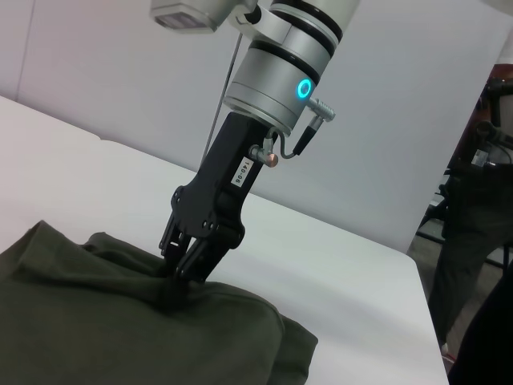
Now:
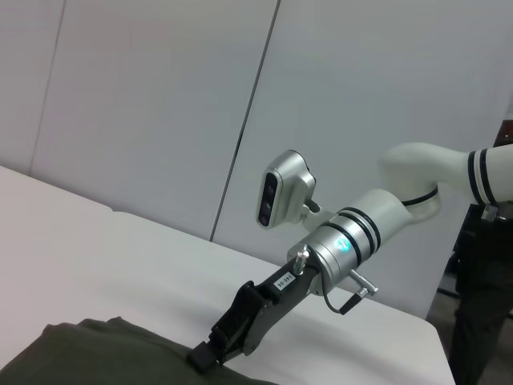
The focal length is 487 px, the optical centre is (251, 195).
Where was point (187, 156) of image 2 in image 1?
[176, 85]
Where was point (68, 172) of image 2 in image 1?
[55, 98]
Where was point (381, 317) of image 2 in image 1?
[361, 249]
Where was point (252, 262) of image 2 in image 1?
hidden
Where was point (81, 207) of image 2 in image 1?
[68, 134]
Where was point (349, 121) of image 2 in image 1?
[342, 53]
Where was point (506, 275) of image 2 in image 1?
[489, 219]
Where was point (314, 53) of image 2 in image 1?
out of view
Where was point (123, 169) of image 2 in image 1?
[111, 97]
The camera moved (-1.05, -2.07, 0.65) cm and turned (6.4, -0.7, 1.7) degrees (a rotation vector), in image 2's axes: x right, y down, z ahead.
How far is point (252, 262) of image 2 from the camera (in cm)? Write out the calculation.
Same point in image 1: hidden, so can't triangulate
Depth by eye: about 82.0 cm
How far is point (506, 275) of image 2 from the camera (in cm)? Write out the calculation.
Same point in image 1: (489, 219)
Lens distortion: small
Without the rotation = (489, 219) rotated by (-6.4, 0.7, -1.7) degrees = (501, 267)
Parallax in y = 267 - 275 = -8 px, too small to triangulate
Depth by eye: about 160.2 cm
